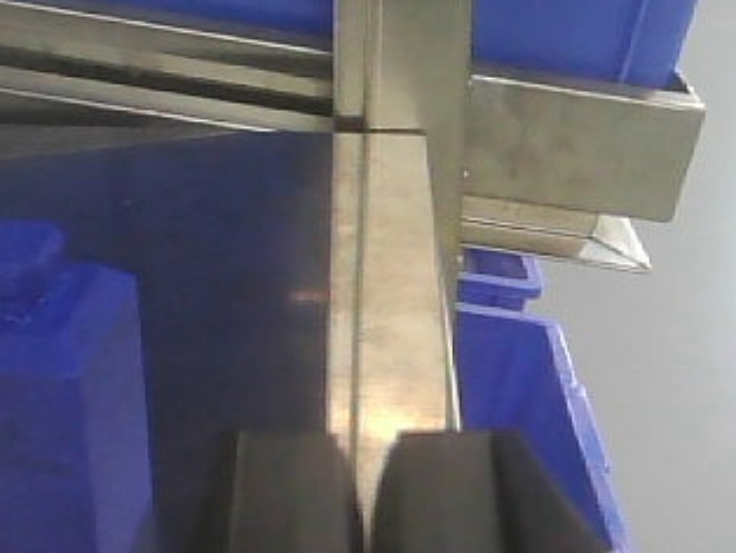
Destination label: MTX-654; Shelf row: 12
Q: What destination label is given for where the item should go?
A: The destination label is MTX-654.
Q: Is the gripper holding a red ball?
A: No, there is no red ball in the gripper.
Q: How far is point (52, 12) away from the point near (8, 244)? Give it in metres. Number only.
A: 0.335
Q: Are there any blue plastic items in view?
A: Yes, several blue plastic items are in view.
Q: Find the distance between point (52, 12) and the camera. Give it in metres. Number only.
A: 0.569
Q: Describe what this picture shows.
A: Two dark gripper fingers point towards a metal frame with blue plastic bins around it and a plain grey surface on the right.
